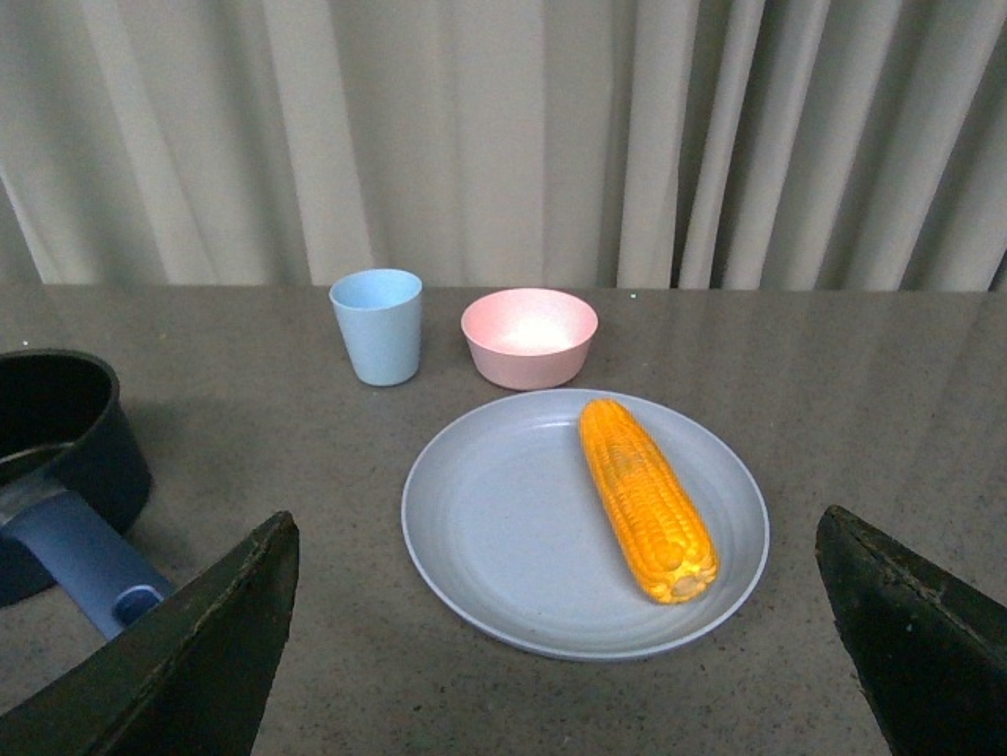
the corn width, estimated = 45 millimeters
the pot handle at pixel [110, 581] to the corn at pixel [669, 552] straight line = 267 millimeters
